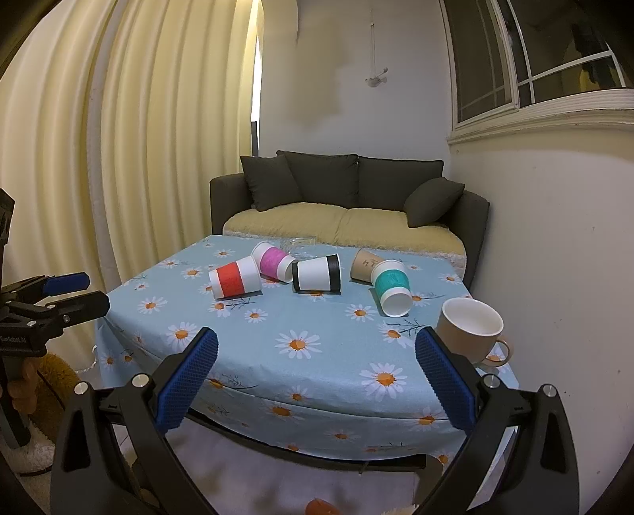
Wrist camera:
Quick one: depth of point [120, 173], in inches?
28.4
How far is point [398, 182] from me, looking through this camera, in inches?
53.3
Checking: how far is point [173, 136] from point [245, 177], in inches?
18.5
